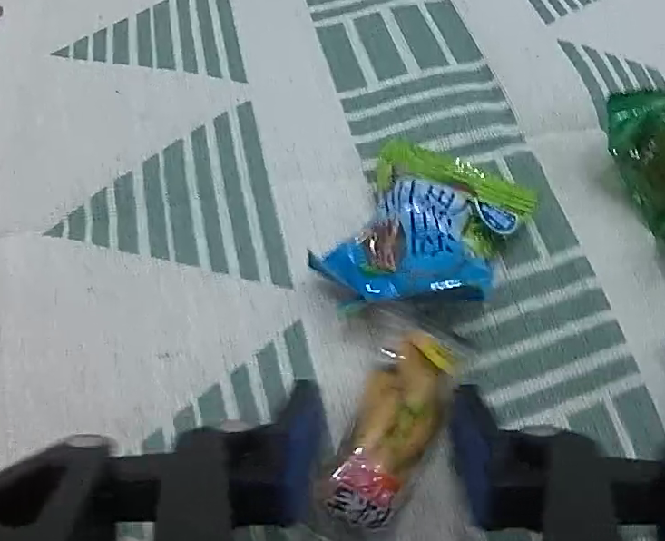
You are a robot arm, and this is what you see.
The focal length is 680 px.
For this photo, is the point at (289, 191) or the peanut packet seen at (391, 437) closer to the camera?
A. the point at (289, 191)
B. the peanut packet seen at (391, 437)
B
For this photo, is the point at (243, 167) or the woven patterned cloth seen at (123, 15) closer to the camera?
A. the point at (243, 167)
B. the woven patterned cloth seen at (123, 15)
A
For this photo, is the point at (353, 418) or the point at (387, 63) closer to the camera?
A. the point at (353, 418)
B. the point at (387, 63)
A
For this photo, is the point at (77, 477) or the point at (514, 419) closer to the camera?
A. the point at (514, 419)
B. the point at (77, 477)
B
